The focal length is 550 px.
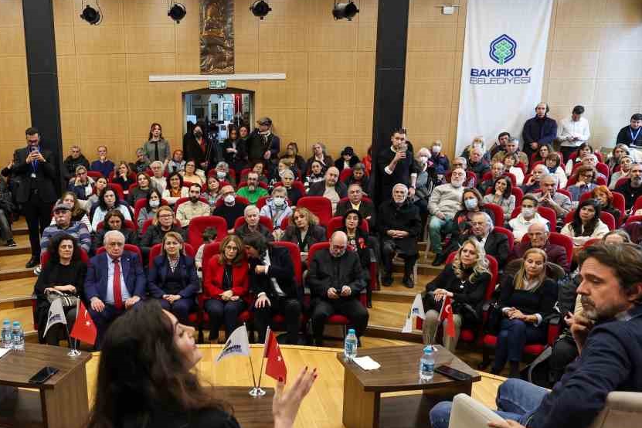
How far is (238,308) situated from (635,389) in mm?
3391

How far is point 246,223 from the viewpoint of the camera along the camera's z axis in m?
5.68

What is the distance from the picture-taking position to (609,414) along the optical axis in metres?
1.93

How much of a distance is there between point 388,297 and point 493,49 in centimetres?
687

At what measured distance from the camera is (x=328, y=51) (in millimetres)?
11000

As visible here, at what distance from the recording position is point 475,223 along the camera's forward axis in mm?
5699

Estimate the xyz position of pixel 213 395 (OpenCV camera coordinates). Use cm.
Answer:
(-29, 48, 139)

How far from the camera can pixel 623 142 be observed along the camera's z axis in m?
11.5

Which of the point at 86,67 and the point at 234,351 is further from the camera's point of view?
the point at 86,67

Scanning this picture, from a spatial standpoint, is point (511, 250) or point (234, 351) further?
point (511, 250)

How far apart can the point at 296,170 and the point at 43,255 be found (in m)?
5.57

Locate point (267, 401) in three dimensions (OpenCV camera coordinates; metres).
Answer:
(-0.31, 1.06, 3.02)

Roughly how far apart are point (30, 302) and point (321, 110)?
23.3ft

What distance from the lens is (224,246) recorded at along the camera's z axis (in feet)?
16.1

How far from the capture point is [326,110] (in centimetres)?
1114

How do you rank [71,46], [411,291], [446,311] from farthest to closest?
[71,46] > [411,291] > [446,311]

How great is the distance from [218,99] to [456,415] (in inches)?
366

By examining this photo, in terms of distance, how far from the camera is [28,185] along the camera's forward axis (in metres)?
6.11

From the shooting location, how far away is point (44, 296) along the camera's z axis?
14.9 feet

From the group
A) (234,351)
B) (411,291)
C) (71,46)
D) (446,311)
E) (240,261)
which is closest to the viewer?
(234,351)

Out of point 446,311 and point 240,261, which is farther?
point 240,261

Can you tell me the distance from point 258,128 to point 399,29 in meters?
3.88

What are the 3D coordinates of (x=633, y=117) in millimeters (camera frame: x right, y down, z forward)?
(5534, -1708, 11583)
